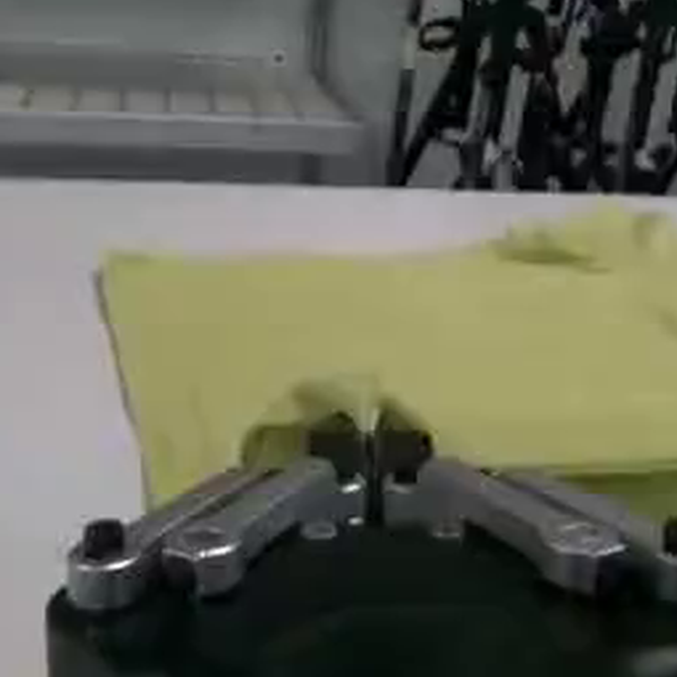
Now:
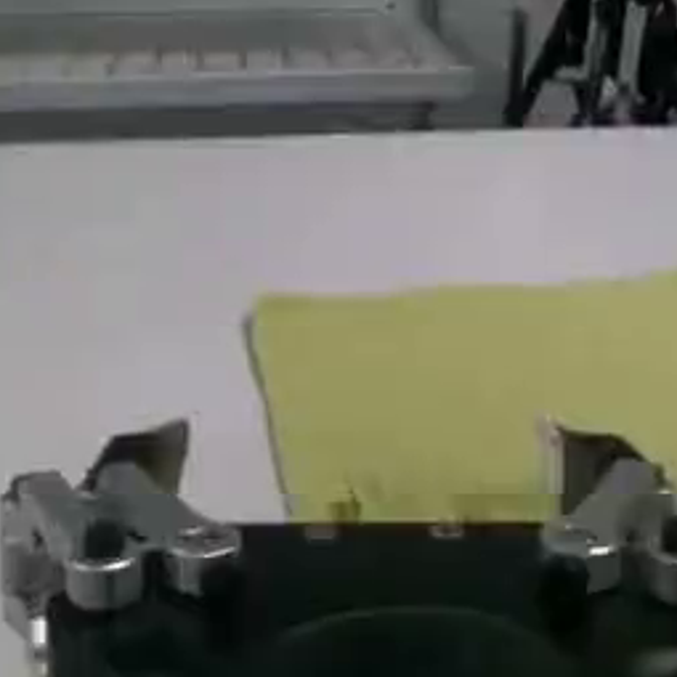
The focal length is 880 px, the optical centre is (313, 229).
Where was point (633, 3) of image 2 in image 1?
[516, 70]
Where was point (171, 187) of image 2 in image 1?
[19, 231]
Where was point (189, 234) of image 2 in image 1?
[32, 286]
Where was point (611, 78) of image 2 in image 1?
[494, 142]
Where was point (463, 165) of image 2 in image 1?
[339, 223]
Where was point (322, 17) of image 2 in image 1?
[208, 62]
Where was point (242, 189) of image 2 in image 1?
[99, 238]
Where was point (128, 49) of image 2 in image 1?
out of view
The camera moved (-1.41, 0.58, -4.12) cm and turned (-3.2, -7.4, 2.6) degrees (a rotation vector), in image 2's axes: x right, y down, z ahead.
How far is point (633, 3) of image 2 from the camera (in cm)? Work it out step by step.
Same point in image 1: (516, 70)
Lens distortion: small
With the camera's turn undone = (516, 70) rotated by (3.2, 7.4, -2.6) degrees = (634, -1)
Disparity in y = -1 - 3 = -4 px, too small to triangulate
Depth ~ 121.8 cm
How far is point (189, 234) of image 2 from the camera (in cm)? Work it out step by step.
Same point in image 1: (32, 286)
Lens distortion: small
With the camera's turn undone = (32, 286) rotated by (3.2, 7.4, -2.6) degrees = (155, 245)
Disparity in x = 155 - 189 = -34 px
Pixels from centre = 155 - 313 = -158 px
Depth = (focal length * move right - pixels from centre * move ahead) / disparity = (880 * (-1.41) - (-158) * (-4.12)) / (-34) = (-1240.8 - 650.96) / (-34) = -1891.76 / (-34) = 55.6 cm
